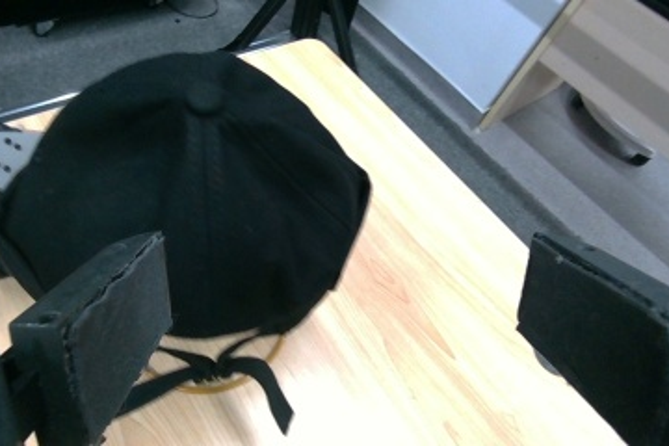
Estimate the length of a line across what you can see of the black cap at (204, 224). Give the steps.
Real span ≈ 16.0 cm
Edges: (56, 120), (315, 302)
Span in pixels = √((315 − 56)² + (302 − 120)²) = 317 px
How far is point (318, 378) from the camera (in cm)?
37.1
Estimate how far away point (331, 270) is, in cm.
22.2
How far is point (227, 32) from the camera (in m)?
1.585
